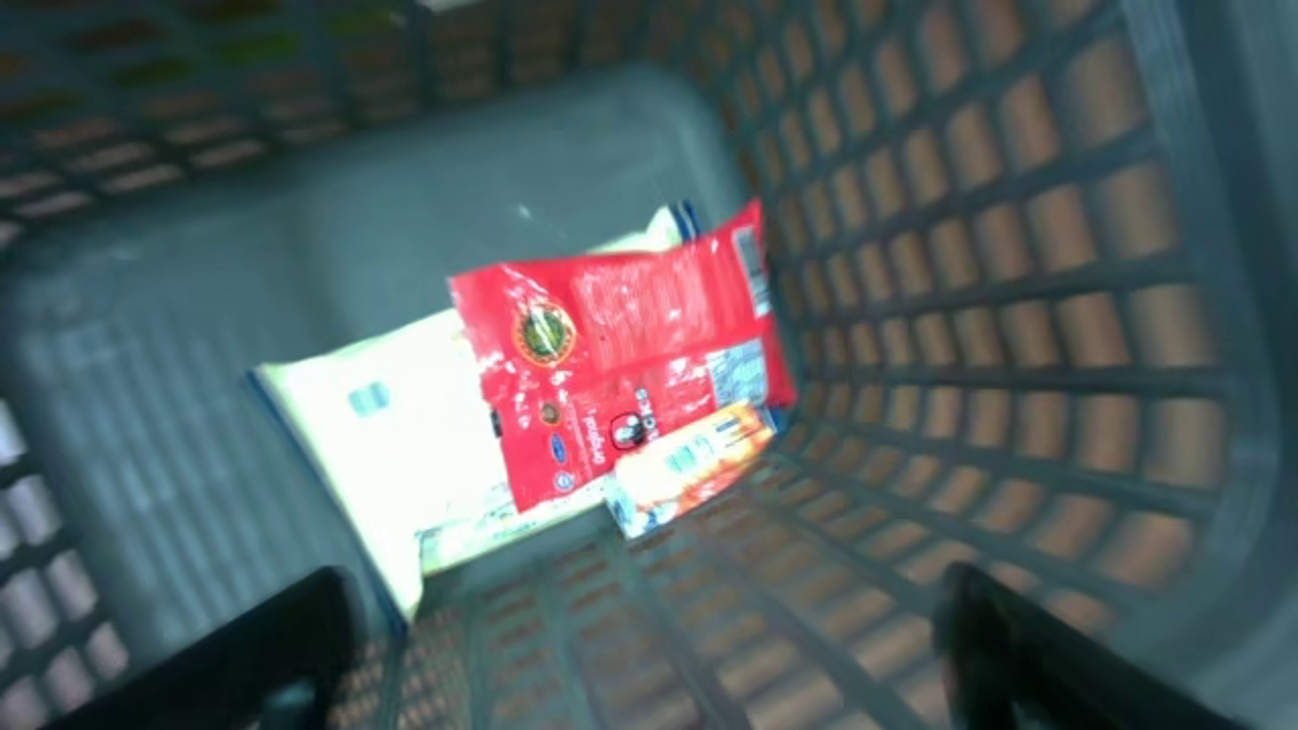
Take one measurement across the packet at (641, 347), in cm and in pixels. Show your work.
Actual size ≈ 14.8 cm
Edges: (483, 395), (772, 308)
Apparent size = √((772 − 483)² + (395 − 308)²) = 302 px
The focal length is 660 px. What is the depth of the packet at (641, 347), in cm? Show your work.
Depth = focal length × actual size ÷ apparent size = 660 × 14.8 ÷ 302 = 32.3 cm
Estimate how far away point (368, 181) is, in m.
0.326
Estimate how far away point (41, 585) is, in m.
0.262
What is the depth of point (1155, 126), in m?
0.169
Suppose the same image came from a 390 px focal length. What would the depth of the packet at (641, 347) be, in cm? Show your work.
Depth = focal length × actual size ÷ apparent size = 390 × 14.8 ÷ 302 = 19.1 cm
